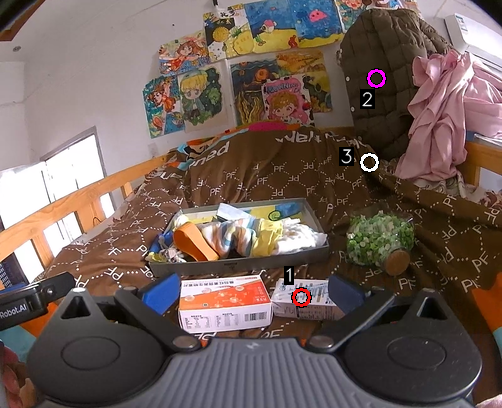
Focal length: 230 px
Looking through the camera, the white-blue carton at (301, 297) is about 315 millimetres away.
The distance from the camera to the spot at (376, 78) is 680 millimetres.
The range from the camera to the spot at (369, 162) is 699 millimetres.
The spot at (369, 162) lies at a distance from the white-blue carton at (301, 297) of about 584 millimetres.
